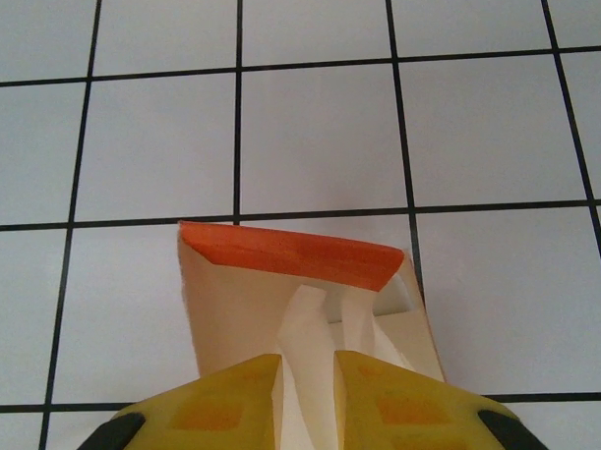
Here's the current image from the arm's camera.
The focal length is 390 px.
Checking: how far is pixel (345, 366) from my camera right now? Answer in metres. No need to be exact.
0.08

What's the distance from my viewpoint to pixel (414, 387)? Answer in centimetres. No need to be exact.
7

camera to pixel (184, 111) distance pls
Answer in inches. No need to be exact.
10

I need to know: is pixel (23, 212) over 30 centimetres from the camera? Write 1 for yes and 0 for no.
0

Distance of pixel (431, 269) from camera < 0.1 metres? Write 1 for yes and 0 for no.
0

